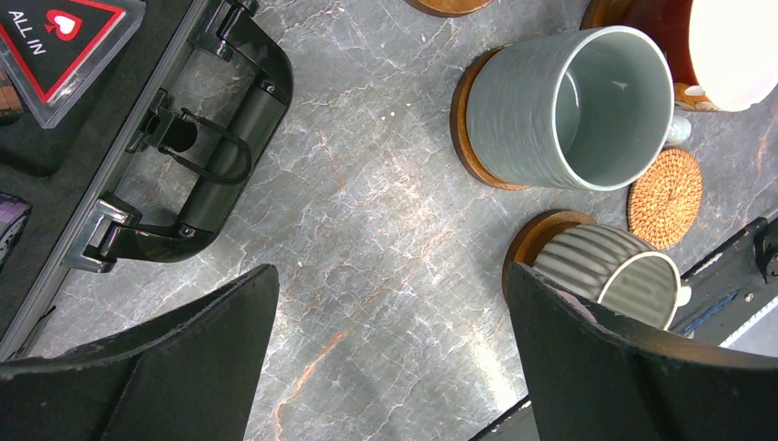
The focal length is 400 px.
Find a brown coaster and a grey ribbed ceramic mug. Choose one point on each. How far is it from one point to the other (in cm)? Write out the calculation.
Brown coaster: at (555, 220), depth ≈ 33.4 cm
Grey ribbed ceramic mug: at (598, 261), depth ≈ 27.6 cm
Offset in the image plane ≈ 2.9 cm
Depth offset = 33.4 - 27.6 = 5.8 cm
Straight-line distance = sqrt(offset in the image plane^2 + depth offset^2) = sqrt(2.9^2 + 5.8^2) = 6.5 cm
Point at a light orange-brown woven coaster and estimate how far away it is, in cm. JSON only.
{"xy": [665, 193], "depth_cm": 38.0}
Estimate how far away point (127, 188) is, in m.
0.228
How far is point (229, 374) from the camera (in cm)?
10.4
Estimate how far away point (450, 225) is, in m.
0.311
